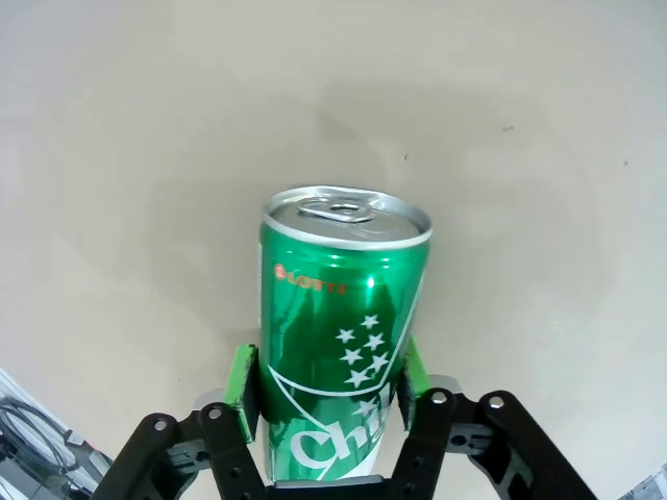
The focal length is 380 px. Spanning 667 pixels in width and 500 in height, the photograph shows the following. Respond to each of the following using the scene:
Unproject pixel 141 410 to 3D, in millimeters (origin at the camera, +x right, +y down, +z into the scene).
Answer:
(-115, 92, 191)

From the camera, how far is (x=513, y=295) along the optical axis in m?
0.144

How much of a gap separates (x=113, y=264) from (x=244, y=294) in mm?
65

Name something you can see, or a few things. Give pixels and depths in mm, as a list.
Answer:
- can (339, 349): 97 mm

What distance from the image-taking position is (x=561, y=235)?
131 millimetres

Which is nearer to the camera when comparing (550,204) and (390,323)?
(390,323)

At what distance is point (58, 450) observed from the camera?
1.530 feet

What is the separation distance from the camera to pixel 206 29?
109mm

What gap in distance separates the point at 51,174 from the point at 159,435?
12.7cm

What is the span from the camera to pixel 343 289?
9.2cm

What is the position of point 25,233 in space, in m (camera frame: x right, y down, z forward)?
(-0.160, -0.012, 0.147)

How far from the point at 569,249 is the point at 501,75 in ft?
0.247

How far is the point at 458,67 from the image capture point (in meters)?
0.110

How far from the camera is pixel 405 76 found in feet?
0.371

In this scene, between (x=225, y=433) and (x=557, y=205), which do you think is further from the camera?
(x=557, y=205)

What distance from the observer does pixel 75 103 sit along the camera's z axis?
4.75 inches

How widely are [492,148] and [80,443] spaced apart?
1.897 feet

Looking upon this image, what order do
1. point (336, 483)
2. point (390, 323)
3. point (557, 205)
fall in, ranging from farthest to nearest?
point (557, 205) > point (390, 323) > point (336, 483)
